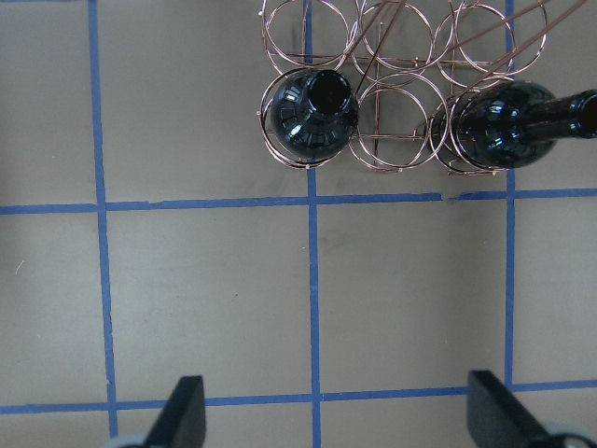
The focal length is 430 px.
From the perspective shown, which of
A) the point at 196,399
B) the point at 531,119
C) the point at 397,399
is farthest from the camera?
the point at 397,399

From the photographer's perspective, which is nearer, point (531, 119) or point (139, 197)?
point (531, 119)

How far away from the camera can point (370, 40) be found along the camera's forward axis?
1.635 ft

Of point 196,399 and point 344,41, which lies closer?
point 196,399

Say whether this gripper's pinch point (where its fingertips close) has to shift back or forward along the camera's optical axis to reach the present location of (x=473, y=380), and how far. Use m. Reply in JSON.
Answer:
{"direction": "back", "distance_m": 0.019}

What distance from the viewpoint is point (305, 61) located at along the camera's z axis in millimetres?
495

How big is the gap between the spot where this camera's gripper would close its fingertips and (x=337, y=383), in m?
0.392

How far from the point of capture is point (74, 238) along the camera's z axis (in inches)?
19.71

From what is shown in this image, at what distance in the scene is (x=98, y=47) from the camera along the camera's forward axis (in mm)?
486

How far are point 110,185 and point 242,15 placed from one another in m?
0.247

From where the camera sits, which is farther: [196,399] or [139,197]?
[139,197]

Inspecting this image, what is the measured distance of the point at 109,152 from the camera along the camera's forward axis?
495 mm

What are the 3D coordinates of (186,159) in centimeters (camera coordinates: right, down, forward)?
(-13.7, -7.2, 50.0)

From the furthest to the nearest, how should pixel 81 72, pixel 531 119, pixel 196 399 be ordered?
pixel 81 72, pixel 531 119, pixel 196 399

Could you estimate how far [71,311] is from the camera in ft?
1.662

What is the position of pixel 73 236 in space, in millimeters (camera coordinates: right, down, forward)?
(-268, 18, 500)

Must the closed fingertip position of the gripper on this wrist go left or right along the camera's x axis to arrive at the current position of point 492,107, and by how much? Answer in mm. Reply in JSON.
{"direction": "right", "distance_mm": 143}

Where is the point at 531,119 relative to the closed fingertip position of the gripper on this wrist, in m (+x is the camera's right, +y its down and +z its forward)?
(0.155, -0.134, 0.154)

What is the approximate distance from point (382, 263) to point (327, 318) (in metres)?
0.094

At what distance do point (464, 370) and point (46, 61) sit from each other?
612 millimetres

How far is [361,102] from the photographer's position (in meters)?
0.487

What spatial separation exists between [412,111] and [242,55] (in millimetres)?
208

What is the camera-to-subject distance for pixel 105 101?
19.33 inches

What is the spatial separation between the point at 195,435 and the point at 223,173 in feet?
1.294

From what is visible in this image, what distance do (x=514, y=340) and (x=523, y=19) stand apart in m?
0.386

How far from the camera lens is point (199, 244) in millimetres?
507

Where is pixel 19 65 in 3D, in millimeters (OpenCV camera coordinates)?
(-322, -176, 484)
